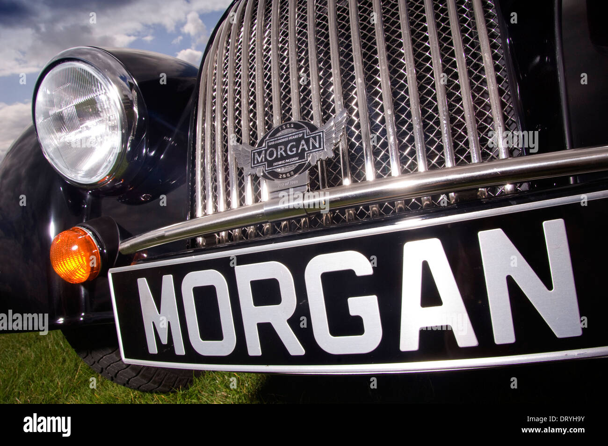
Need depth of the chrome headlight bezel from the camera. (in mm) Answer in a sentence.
Its depth is about 678 millimeters.

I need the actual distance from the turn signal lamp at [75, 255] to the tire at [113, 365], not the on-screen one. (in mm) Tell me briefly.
~229 millimeters

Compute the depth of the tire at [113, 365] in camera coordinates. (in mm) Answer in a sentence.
The depth is 792 millimeters.

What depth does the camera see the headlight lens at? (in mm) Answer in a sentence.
It's 674 millimeters away.

